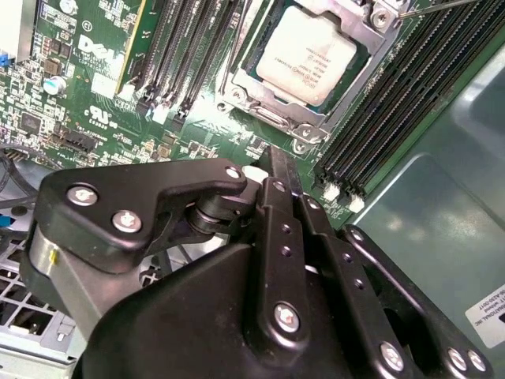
<question>how wide would u say the cpu @ (308, 56) is</question>
<answer>about 4 cm</answer>
<question>How long would a straight line from the cpu @ (308, 56) to the motherboard @ (95, 87) be?</question>
<answer>about 12 cm</answer>
